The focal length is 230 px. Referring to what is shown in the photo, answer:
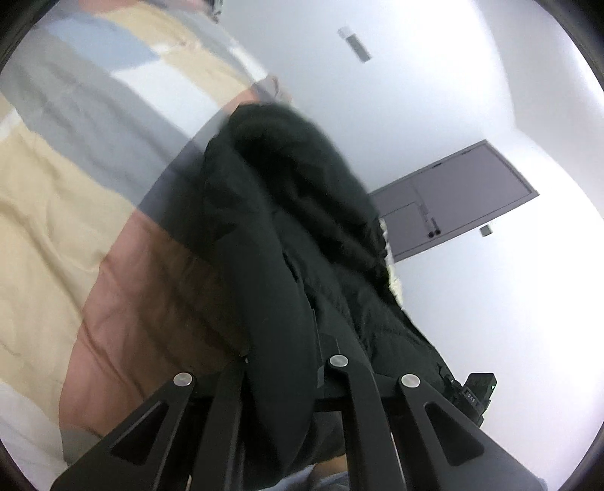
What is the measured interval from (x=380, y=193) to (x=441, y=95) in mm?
1230

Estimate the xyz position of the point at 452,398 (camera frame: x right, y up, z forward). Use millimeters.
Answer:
(320, -299, 326)

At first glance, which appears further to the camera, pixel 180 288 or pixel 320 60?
pixel 320 60

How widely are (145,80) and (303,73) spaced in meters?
1.686

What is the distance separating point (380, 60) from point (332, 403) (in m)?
2.095

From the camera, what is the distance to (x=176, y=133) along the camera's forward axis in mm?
266

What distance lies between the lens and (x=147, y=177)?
211mm

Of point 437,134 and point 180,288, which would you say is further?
point 437,134

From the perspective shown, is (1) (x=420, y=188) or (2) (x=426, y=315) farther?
(1) (x=420, y=188)

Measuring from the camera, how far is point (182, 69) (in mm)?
317

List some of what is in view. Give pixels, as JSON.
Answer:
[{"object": "black padded jacket", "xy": [287, 234]}, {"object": "patchwork quilt", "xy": [76, 212]}]

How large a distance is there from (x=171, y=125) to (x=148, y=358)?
29.7 centimetres

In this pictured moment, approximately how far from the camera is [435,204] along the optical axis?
5.741 feet

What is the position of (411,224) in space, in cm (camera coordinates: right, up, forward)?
(99.4, 24.5, 183.5)

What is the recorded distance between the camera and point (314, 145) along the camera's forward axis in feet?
1.096

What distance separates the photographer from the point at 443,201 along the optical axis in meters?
1.708

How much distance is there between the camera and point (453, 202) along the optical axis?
1.639 m

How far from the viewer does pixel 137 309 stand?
16.5cm
